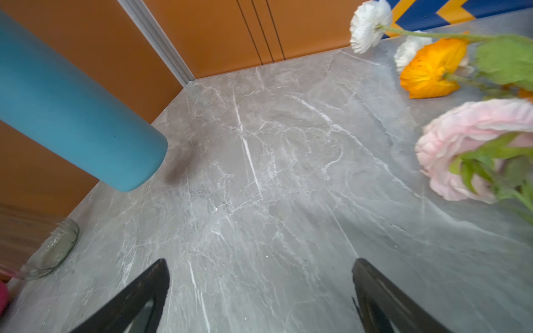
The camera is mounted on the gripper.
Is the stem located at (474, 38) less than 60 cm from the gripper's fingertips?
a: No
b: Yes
b: Yes

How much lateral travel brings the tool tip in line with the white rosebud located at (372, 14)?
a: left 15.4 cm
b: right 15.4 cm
b: right 15.4 cm

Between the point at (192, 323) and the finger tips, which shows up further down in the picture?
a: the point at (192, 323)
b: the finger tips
a: the point at (192, 323)

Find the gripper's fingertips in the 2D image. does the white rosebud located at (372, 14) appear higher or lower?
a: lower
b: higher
b: higher

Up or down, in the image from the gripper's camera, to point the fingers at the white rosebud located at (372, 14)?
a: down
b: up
b: up

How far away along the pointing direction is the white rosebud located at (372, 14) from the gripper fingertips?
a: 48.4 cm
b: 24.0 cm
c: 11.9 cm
b: 24.0 cm

